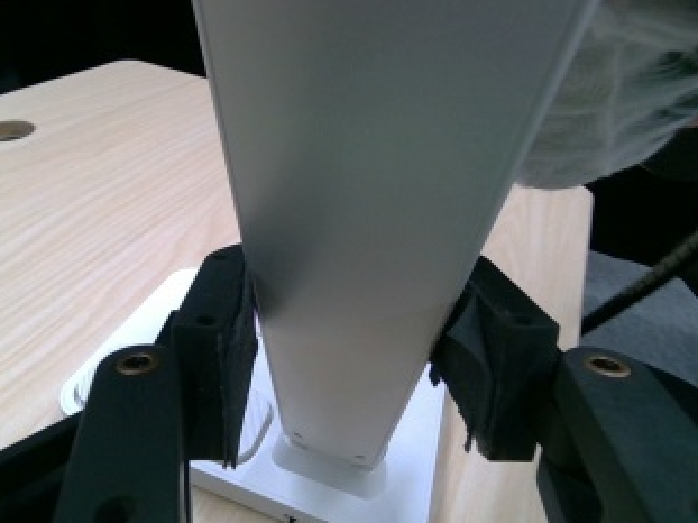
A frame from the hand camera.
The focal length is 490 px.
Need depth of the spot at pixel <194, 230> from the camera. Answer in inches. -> Roughly 13.9 in.
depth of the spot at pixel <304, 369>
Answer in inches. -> The depth is 4.7 in.
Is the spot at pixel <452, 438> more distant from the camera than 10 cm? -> Yes
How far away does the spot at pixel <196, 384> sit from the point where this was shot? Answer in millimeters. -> 75 mm or so.
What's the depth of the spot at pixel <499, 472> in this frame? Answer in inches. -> It's about 9.3 in away.
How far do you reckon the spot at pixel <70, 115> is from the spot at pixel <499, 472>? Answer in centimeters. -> 50.3 cm
